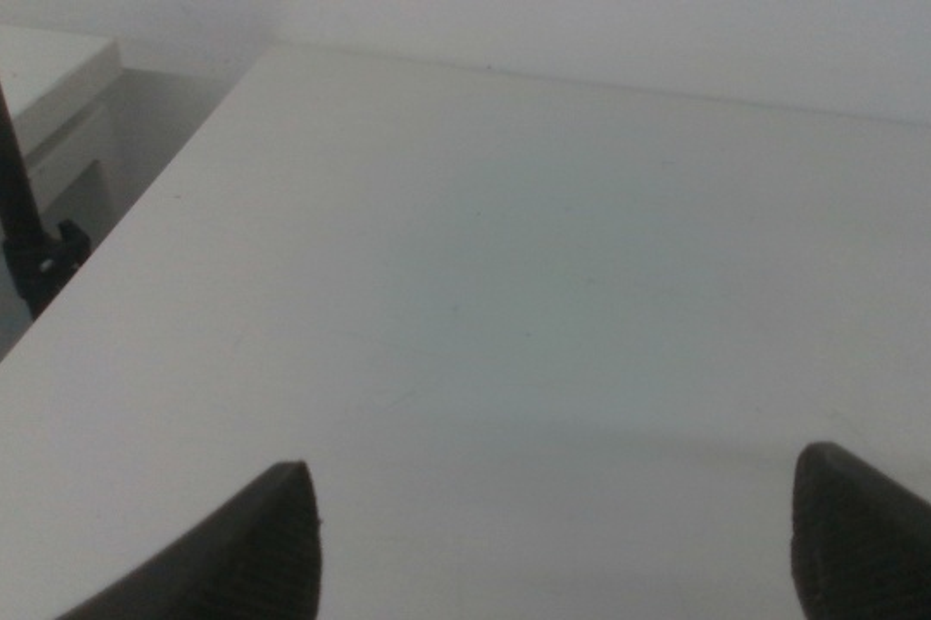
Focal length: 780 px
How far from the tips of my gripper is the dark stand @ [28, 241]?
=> 41.3 cm
